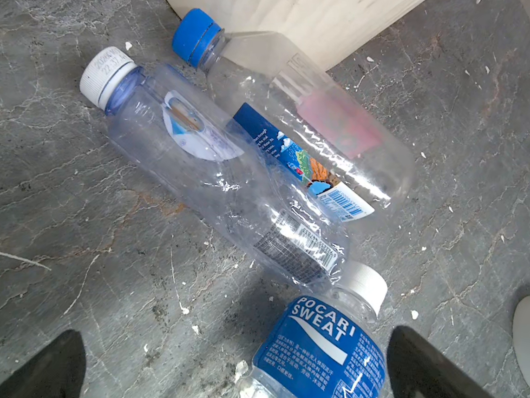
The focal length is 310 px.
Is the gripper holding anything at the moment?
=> It doesn't appear to be holding anything, though a bottle with a blue label lies between its open fingers.
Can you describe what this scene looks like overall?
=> Three clear plastic bottles are close together on a dark grey, marbled surface scattered with small pale flecks. One has a blue cap and the other two have white caps. A pale wooden object is at the top edge, and dark gripper tips show at the bottom corners.
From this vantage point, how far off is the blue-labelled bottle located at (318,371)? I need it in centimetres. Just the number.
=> 15.5
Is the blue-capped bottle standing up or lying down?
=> Lying down
